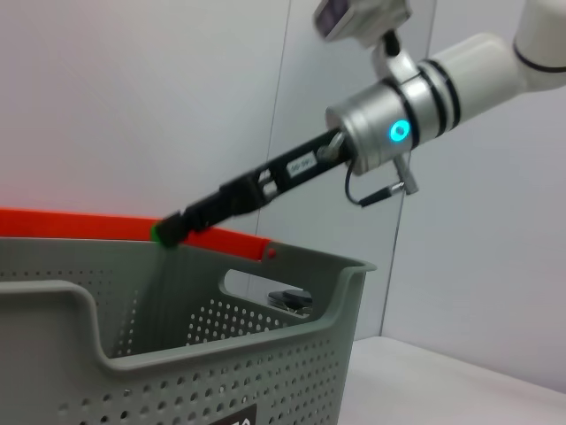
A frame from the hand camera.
The spot at column 110, row 371 has a depth from the camera of 235 mm.
In the real scene, the bin at column 53, row 305 and the spot at column 135, row 321 are separated by 347 mm, point to point.
Between the bin at column 53, row 305 and the spot at column 448, row 167, the lens is nearest to the bin at column 53, row 305.
Relative to the camera, the spot at column 135, row 321 is deeper than the spot at column 45, row 230 by 76 mm.
Relative to the camera, the spot at column 90, row 312 sits at a depth of 217 mm.
In the real scene, the spot at column 506, row 278 and the spot at column 448, row 167 are separated by 209 mm, point to point.
distance from the spot at column 110, row 371 to the spot at column 45, row 230 is roughly 273 mm
From the lens, the spot at column 506, row 278 is about 894 mm away.
